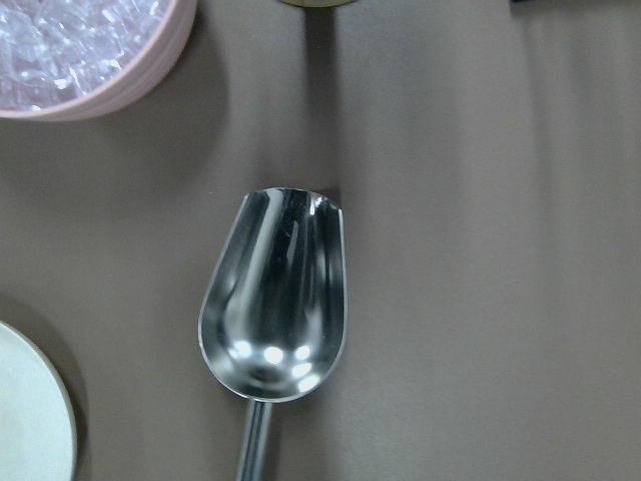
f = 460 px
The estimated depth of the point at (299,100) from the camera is 33.9 centimeters.
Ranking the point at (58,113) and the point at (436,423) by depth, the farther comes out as the point at (436,423).
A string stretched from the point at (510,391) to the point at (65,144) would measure 37.5 centimeters.
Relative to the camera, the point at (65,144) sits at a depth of 35.2 centimeters.
